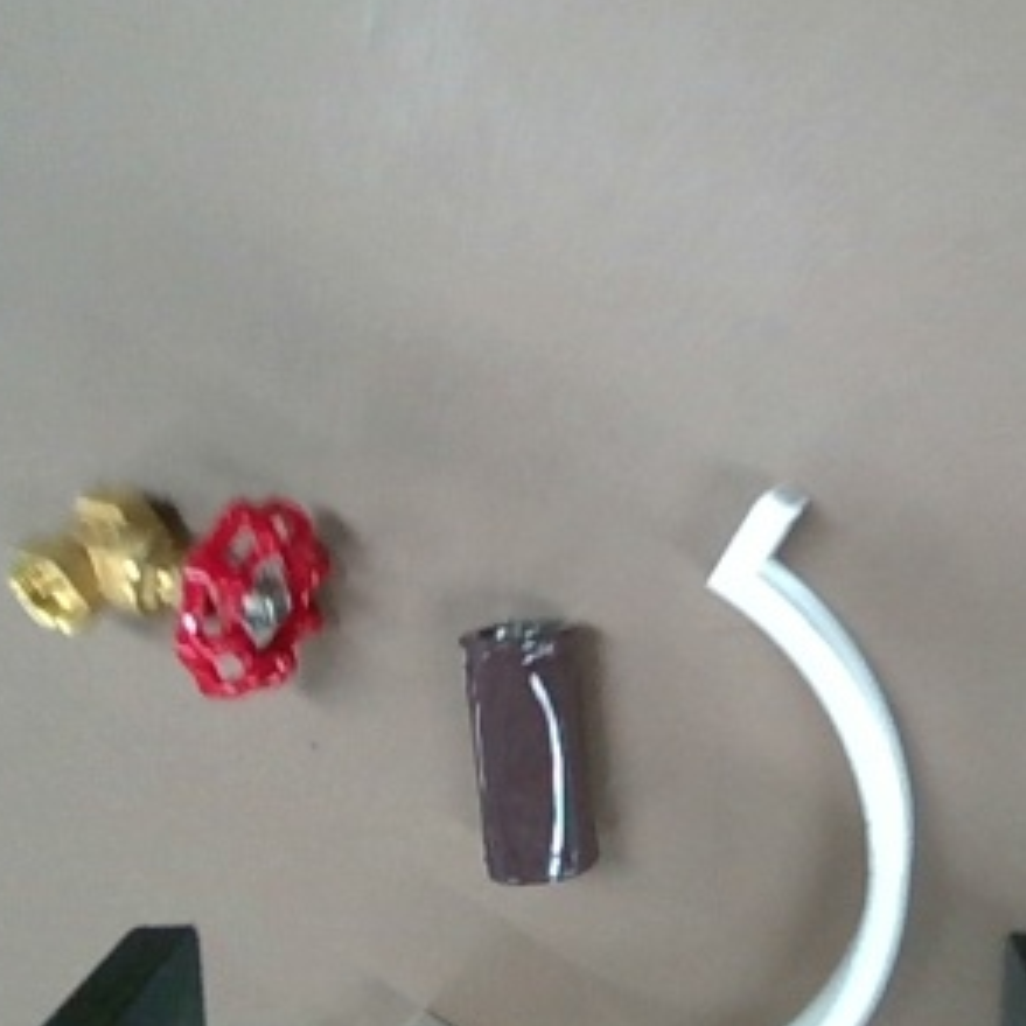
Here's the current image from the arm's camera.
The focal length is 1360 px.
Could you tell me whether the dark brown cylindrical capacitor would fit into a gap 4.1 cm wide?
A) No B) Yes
B) Yes
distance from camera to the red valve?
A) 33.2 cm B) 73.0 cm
A) 33.2 cm
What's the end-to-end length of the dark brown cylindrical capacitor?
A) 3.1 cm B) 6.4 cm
B) 6.4 cm
